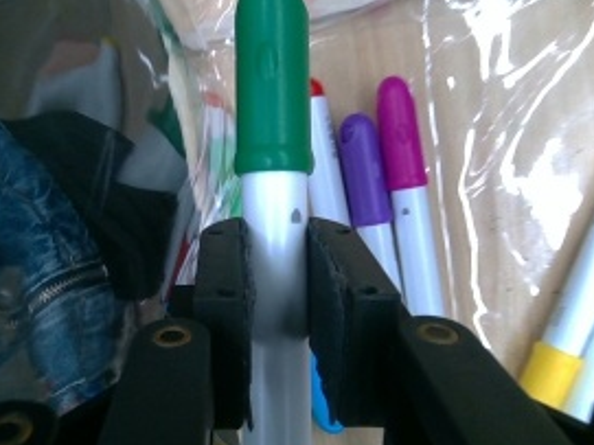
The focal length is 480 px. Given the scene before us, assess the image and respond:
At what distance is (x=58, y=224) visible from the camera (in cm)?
24.8

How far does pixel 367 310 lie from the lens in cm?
7.6

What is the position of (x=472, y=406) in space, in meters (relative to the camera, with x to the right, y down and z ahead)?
(0.020, 0.022, 0.059)

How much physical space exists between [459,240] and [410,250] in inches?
1.14

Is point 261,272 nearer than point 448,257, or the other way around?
point 261,272

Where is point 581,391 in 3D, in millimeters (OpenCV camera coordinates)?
(115, 69, 210)

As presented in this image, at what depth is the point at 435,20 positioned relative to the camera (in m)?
0.214

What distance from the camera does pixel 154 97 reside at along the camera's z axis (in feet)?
0.724

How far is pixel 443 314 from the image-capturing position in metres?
0.212

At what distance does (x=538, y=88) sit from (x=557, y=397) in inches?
5.07

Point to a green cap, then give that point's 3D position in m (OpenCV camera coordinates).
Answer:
(272, 69), at (-0.006, -0.033, 0.104)

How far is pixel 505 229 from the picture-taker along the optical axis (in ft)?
0.722

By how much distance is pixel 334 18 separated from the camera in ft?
0.697

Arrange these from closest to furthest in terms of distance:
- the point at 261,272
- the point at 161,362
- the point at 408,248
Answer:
the point at 161,362, the point at 261,272, the point at 408,248

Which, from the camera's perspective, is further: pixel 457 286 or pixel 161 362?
pixel 457 286

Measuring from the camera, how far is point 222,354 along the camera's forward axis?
2.93 inches

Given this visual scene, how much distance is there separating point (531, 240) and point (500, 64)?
77 mm

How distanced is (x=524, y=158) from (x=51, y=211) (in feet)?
0.776
